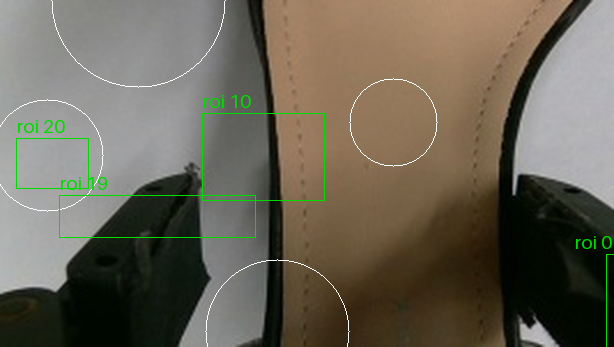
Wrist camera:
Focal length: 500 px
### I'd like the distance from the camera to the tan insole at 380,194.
The tan insole at 380,194 sits about 10.0 cm away.

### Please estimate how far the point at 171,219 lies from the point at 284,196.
Looks like 2.4 cm.

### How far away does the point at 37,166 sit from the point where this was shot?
About 13.0 cm.

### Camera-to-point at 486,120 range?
That's 9.9 cm.

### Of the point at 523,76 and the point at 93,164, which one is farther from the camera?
It would be the point at 93,164.

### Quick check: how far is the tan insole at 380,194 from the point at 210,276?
My estimate is 6.1 cm.

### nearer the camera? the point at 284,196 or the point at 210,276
The point at 284,196 is nearer the lens.

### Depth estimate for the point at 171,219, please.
It's about 8.5 cm away.

